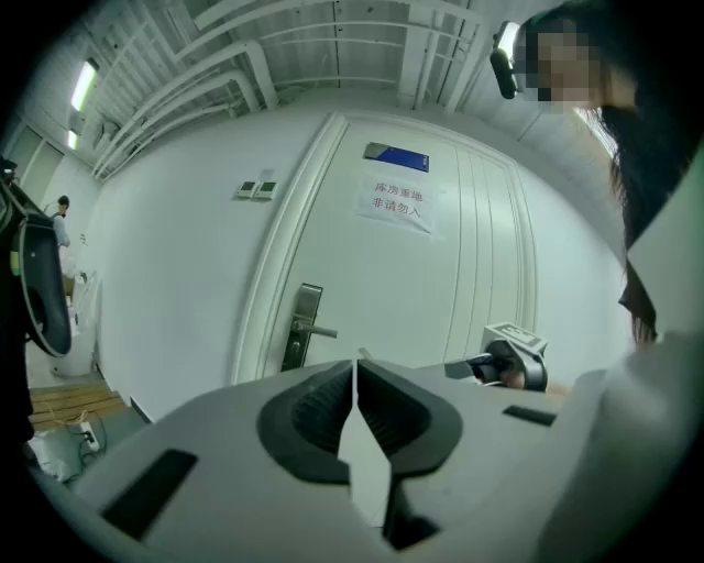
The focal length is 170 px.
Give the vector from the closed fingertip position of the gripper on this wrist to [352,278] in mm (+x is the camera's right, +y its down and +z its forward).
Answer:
(-10, -59, 403)

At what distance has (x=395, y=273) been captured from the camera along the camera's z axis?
513 mm

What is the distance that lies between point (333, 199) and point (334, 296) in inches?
13.69

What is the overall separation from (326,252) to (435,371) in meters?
0.468

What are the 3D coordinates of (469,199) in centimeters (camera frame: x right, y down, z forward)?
(47.3, -33.2, 56.0)

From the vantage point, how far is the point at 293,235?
0.542 meters

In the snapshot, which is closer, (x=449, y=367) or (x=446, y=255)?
(x=449, y=367)

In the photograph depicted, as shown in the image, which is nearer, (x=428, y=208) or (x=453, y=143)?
(x=428, y=208)

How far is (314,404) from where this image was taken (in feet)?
0.218

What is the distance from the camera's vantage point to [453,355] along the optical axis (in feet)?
1.524

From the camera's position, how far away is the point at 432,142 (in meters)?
0.618

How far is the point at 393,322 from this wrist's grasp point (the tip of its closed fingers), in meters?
0.402

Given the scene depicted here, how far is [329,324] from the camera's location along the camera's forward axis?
0.490 metres

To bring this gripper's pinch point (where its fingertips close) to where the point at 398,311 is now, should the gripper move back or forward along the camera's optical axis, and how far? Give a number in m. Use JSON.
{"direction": "forward", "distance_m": 0.383}

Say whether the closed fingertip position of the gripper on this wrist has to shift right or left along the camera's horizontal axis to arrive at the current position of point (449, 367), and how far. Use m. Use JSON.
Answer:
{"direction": "right", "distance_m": 0.073}

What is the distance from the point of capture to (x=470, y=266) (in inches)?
20.19

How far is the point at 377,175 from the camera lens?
0.579 meters

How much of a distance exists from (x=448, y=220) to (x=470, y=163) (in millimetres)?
402

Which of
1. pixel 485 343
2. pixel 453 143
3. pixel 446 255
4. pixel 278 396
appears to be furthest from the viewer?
pixel 453 143

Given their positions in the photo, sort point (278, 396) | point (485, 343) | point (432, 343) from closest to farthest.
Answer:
point (278, 396) < point (485, 343) < point (432, 343)

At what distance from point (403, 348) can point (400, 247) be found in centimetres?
31.7

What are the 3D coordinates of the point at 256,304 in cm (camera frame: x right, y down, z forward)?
(-31.0, 7.5, 48.9)

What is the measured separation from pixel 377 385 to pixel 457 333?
1.717ft

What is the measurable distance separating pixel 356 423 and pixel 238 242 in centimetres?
75.7

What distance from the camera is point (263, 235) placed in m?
0.546

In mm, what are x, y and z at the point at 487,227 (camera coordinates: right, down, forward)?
(534, -214, 538)

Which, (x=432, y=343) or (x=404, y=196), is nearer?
(x=432, y=343)
